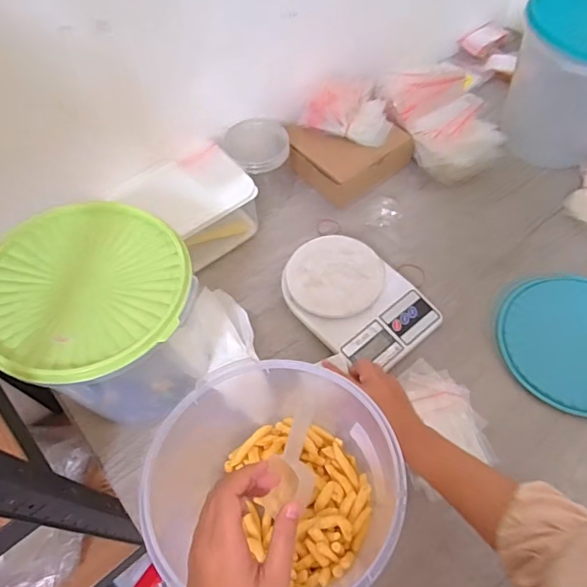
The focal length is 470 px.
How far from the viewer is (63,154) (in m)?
0.651

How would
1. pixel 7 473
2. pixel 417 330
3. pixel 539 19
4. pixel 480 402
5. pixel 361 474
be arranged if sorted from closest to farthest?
1. pixel 7 473
2. pixel 361 474
3. pixel 480 402
4. pixel 417 330
5. pixel 539 19

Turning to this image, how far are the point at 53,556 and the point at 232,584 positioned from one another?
0.576 meters

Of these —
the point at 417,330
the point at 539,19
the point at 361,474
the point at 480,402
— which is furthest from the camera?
the point at 539,19

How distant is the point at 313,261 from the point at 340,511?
0.347 m

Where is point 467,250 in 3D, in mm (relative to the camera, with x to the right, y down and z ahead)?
(272, -62, 719)

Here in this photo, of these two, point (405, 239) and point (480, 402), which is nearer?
point (480, 402)

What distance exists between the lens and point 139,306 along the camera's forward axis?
0.465 meters

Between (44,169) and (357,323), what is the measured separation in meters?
0.450

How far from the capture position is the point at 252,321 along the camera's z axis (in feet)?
2.171

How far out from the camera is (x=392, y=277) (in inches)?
26.02

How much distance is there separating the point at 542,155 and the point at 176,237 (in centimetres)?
71.3

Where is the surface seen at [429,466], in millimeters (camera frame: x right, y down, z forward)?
(138, 176, 444)

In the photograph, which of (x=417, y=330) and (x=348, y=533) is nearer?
(x=348, y=533)

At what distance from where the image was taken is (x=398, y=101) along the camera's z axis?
2.583ft

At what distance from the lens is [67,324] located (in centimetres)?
46.8

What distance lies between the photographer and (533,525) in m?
0.335

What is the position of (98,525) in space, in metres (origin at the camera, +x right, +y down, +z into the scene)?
(-0.240, 0.290, 0.560)

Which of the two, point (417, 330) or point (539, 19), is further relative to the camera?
point (539, 19)

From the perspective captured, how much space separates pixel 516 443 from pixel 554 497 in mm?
195

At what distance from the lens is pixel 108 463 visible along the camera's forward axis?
1.870 ft

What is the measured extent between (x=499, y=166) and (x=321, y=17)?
0.379m

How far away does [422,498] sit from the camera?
0.501 metres
